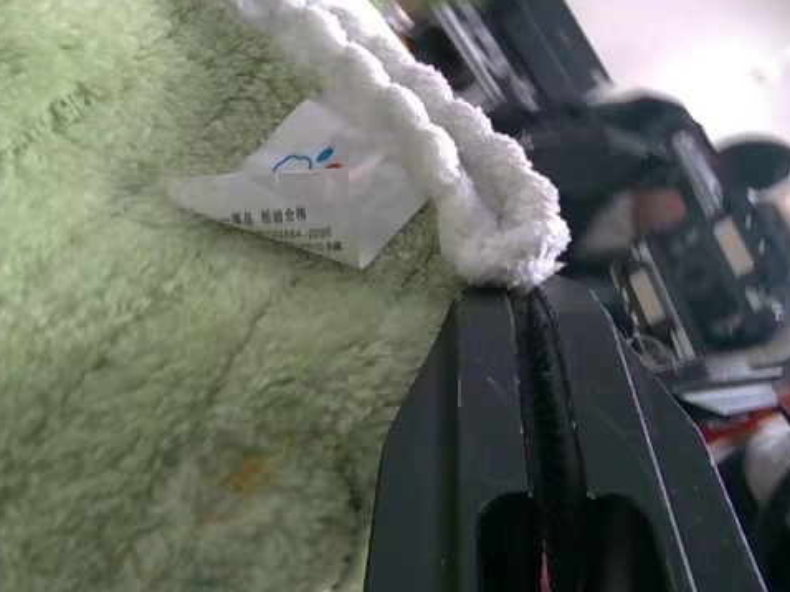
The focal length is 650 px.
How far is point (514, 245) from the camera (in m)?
0.09
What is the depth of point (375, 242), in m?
0.10
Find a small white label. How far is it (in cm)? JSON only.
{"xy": [298, 204], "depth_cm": 10.6}
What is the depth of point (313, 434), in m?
0.09
